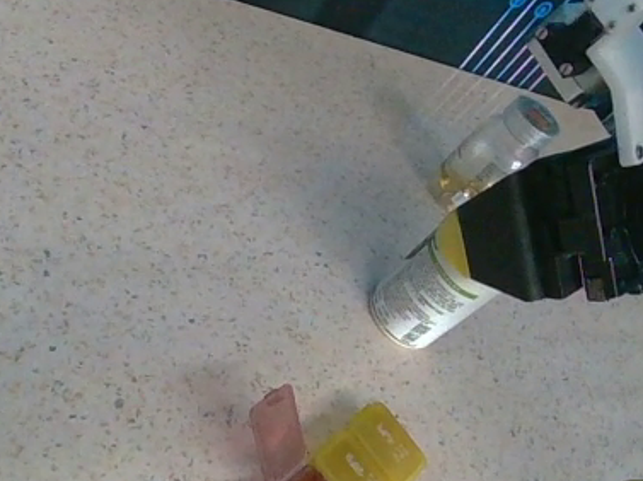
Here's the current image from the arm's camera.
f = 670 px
Input: Using depth, how far is point x=626, y=376 from point x=166, y=295? Tell me briefly.
Output: It's about 37.8 centimetres.
Input: Depth difference? point x=626, y=376 vs. point x=166, y=295. Tell me briefly.
Output: About 18.8 centimetres further away.
Input: What is the distance between the camera and point x=246, y=173? Tell me briefly.
Output: Estimated at 43.3 centimetres.
Input: Distance of point x=415, y=454 from the lens? Tell me briefly.
Output: Maybe 33.6 centimetres.
Input: What's the z-distance of point x=156, y=33 from the camera? Tell me briefly.
Output: Close to 47.0 centimetres.
Input: Who's closer to the camera, point x=280, y=393 or point x=401, y=423? Tell me briefly.
Output: Point x=280, y=393, I think.
Input: If you measured straight from point x=156, y=33 to point x=401, y=423 with a ruler, what would you get? Tell me briefly.
Output: About 31.3 centimetres, straight-line.
